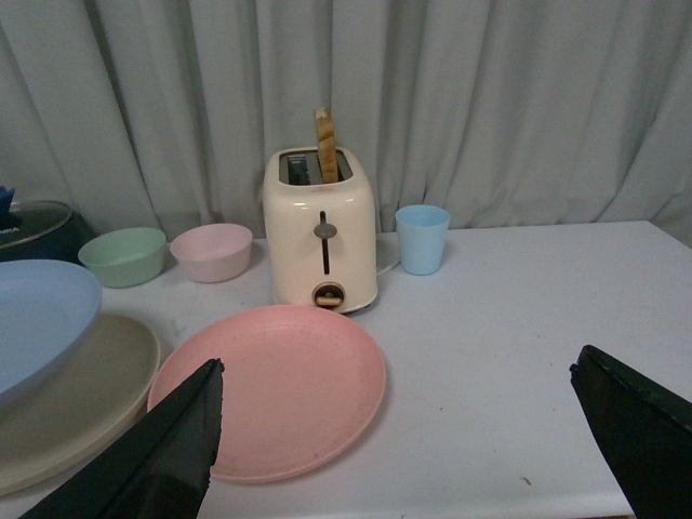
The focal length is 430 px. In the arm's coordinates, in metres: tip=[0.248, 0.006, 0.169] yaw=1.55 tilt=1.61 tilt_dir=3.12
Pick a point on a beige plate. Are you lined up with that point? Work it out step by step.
Beige plate: at (58, 426)
Going straight down, the gripper lands: below the picture
Error right in the picture ≈ -0.295 m
Error up in the picture ≈ 0.213 m
Picture right, in the arm's axes = (cos(yaw), sin(yaw)) = (cos(1.55), sin(1.55)) = (0.021, 1.000)
Picture up, in the arm's axes = (-sin(yaw), cos(yaw)) = (-1.000, 0.021)
Move = error right × picture right + error up × picture up = -0.295 × (0.021, 1.000) + 0.213 × (-1.000, 0.021) = (-0.219, -0.291) m
New position = tip + move = (0.248, 0.006) + (-0.219, -0.291) = (0.029, -0.285) m
Distance to move = √((-0.219)² + (-0.291)²) = 0.364 m
Lined up (within 0.02 m)? 0.364 ≥ 0.02, so no
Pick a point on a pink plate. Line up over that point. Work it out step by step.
Pink plate: at (304, 373)
Going straight down, the gripper lands: below the picture
Error right in the picture ≈ -0.063 m
Error up in the picture ≈ 0.278 m
Picture right, in the arm's axes = (cos(yaw), sin(yaw)) = (cos(1.55), sin(1.55)) = (0.021, 1.000)
Picture up, in the arm's axes = (-sin(yaw), cos(yaw)) = (-1.000, 0.021)
Move = error right × picture right + error up × picture up = -0.063 × (0.021, 1.000) + 0.278 × (-1.000, 0.021) = (-0.279, -0.057) m
New position = tip + move = (0.248, 0.006) + (-0.279, -0.057) = (-0.031, -0.051) m
Distance to move = √((-0.279)² + (-0.057)²) = 0.285 m
Lined up to begin with (within 0.02 m)? 0.285 ≥ 0.02, so no
